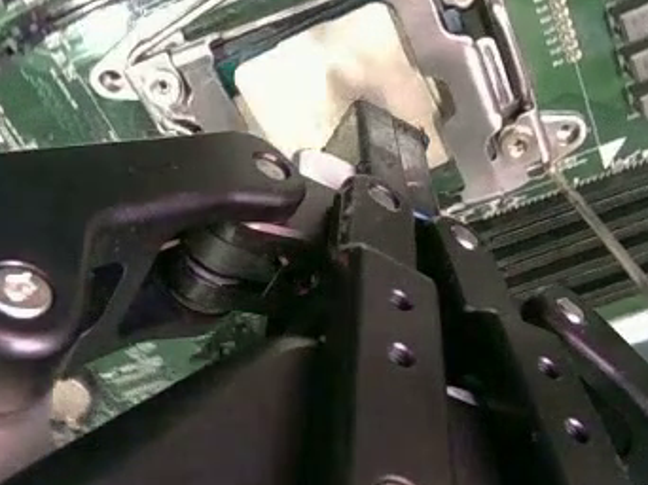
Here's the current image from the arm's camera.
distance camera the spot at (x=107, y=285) 99 mm.
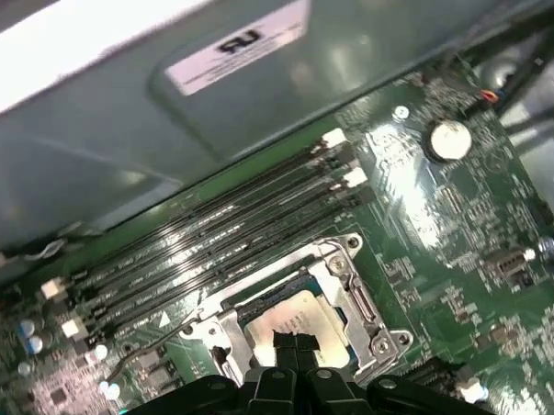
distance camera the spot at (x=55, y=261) 183 mm.
